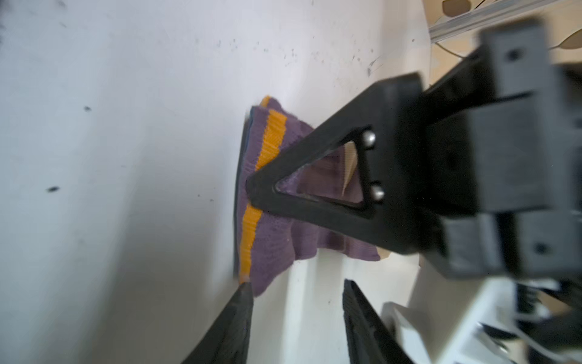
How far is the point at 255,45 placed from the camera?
0.130m

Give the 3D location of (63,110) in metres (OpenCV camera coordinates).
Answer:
(-0.082, -0.022, 0.071)

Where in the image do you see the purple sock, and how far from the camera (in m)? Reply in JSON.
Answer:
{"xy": [273, 240], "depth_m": 0.119}

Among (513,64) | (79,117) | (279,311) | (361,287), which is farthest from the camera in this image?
(361,287)

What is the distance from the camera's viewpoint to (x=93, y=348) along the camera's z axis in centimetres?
8.0

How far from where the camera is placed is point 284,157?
10.1 centimetres

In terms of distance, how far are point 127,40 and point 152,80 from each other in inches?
0.59

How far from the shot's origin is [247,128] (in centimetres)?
12.8

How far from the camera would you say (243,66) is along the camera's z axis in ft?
0.408

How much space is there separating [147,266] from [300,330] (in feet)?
0.463

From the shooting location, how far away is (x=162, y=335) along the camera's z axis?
97 millimetres

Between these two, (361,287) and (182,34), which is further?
(361,287)

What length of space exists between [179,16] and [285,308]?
188mm

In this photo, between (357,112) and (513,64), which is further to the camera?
(357,112)

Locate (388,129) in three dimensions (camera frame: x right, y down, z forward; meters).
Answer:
(0.035, -0.018, 0.080)

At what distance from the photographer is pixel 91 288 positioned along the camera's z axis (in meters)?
0.078

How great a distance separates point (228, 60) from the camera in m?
0.116

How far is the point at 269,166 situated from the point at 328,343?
0.678 feet
